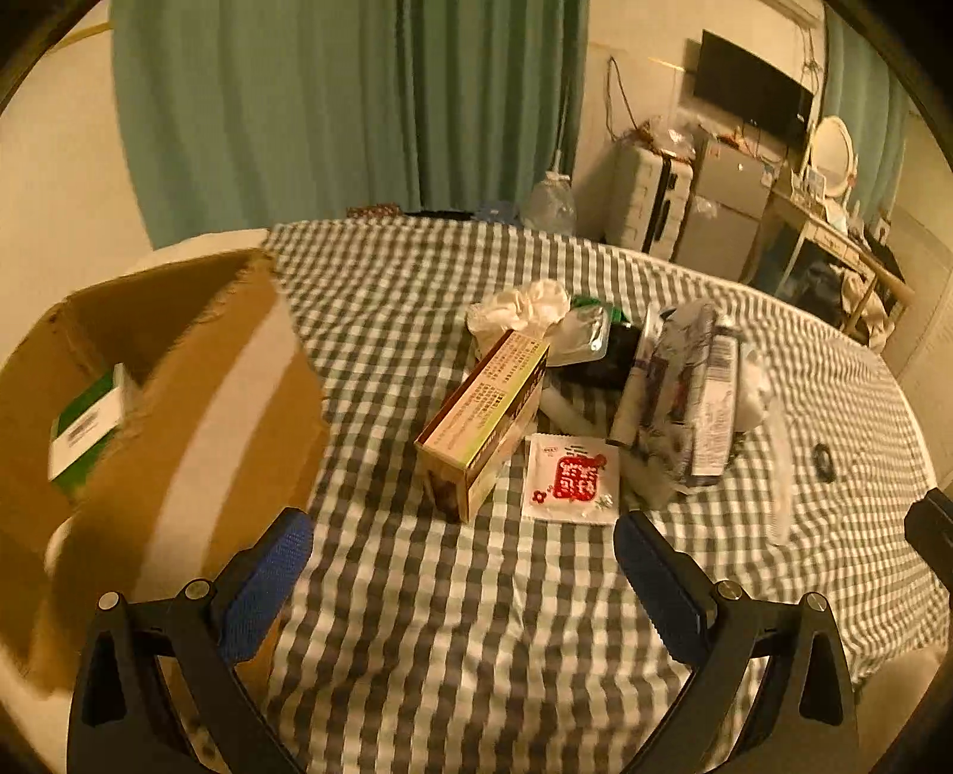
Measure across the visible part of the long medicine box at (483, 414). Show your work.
Real size ≈ 11.4 cm
Edges: (432, 500), (530, 338)
Apparent size = √((530 - 432)² + (500 - 338)²) = 189 px
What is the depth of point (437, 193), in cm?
182.1
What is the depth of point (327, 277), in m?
0.37
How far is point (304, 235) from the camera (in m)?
0.41
